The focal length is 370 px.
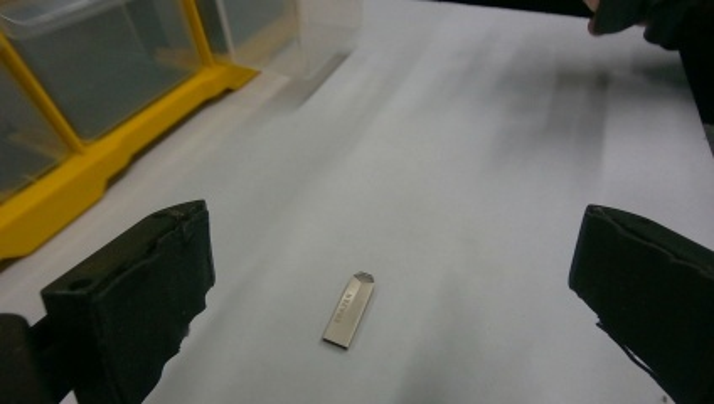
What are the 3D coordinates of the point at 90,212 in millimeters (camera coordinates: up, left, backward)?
(-6, 163, -221)

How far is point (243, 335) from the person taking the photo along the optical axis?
6.56 inches

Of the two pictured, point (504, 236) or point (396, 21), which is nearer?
point (504, 236)

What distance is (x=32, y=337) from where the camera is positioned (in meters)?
0.05

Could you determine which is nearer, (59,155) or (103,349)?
(103,349)

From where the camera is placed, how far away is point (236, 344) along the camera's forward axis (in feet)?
0.54

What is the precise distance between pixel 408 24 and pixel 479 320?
349 millimetres

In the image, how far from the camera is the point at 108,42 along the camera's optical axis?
0.718 feet

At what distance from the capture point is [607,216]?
0.261ft

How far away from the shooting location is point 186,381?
153 mm

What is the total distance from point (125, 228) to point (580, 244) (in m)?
0.23

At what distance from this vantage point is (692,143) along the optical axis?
25.5 cm

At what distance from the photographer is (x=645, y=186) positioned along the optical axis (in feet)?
0.75

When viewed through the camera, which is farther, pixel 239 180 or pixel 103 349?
pixel 239 180

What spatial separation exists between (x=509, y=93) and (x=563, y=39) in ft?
0.44

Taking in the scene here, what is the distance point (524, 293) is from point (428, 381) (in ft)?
0.21

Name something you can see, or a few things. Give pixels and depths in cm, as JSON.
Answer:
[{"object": "small flat silver metal stick", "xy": [351, 308], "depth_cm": 17.2}]

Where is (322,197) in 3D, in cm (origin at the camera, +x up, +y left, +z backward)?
(0.3, 2.1, -22.6)
